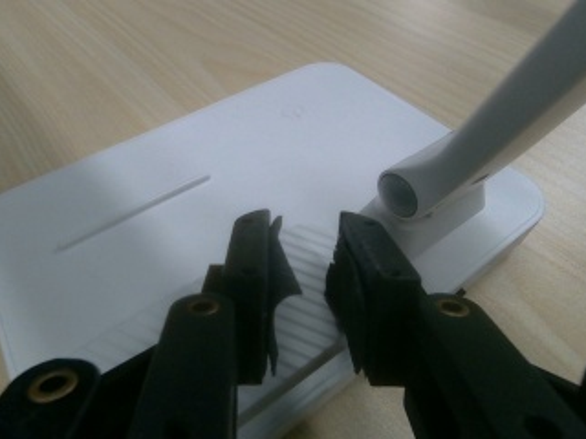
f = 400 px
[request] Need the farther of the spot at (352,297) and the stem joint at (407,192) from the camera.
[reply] the stem joint at (407,192)
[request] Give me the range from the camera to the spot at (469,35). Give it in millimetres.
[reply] approximately 247 millimetres
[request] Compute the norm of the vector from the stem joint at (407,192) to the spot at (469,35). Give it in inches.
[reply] approximately 7.5 inches
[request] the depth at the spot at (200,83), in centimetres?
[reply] approximately 20.6 centimetres
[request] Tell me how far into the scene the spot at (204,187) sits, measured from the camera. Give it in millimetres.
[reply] approximately 143 millimetres
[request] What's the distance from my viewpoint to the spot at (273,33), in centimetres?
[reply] approximately 23.8 centimetres
